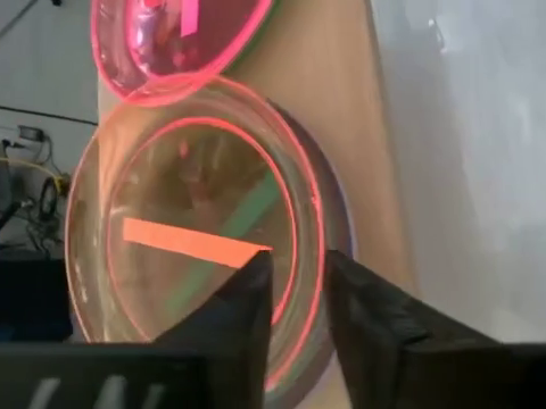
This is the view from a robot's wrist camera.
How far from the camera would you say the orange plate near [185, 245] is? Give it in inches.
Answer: About 8 in
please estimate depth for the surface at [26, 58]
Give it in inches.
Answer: About 101 in
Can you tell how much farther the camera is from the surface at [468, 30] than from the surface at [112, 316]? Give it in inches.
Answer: About 2 in
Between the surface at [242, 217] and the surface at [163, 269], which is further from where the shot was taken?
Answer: The surface at [163, 269]
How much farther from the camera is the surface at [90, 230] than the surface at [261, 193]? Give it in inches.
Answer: About 2 in
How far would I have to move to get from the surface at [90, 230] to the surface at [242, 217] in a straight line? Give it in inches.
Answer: About 4 in
